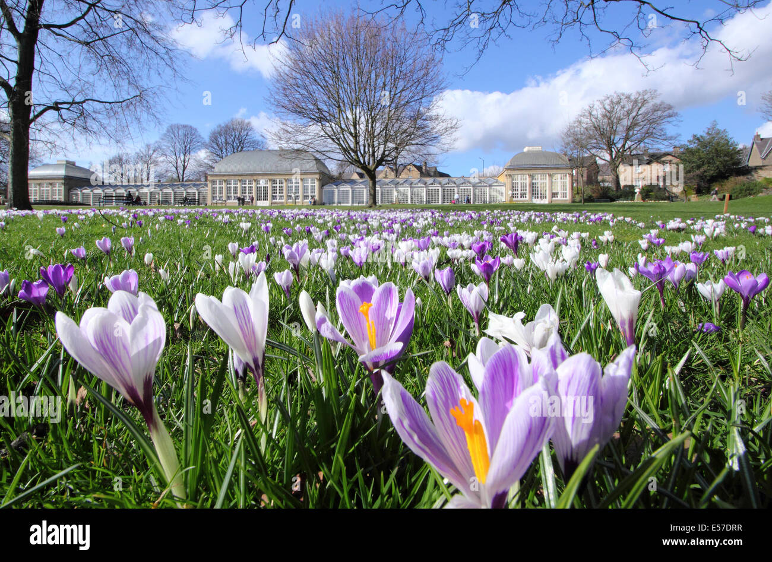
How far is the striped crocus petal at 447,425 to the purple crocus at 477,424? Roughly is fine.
1 centimeter.
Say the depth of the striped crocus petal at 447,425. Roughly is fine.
17 centimeters.
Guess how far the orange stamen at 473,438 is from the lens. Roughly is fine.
17 centimeters.
